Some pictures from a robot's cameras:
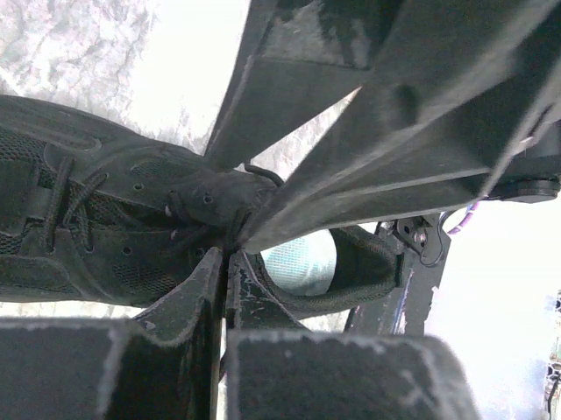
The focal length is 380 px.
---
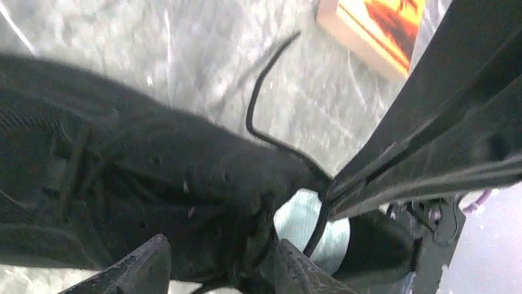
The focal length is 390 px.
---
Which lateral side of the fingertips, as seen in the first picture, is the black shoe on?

Left

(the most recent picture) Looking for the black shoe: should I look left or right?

Left

